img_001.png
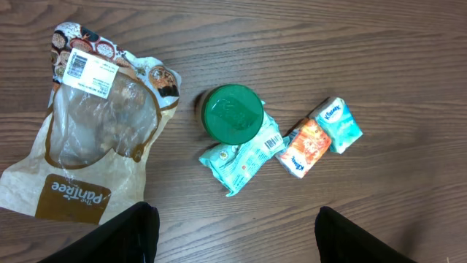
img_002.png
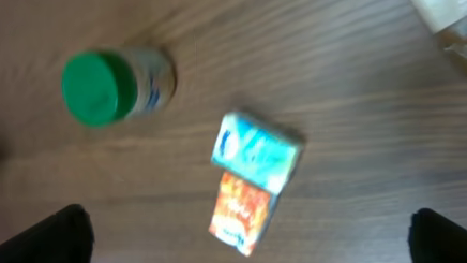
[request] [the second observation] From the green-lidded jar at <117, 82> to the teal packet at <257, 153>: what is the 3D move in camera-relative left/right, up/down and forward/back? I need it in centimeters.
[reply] Right 11.6 centimeters / down 6.2 centimeters / forward 2.3 centimeters
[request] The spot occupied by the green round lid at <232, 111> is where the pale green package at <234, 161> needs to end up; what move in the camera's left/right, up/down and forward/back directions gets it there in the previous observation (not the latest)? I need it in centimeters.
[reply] Left 0.2 centimeters / up 5.9 centimeters / back 5.8 centimeters
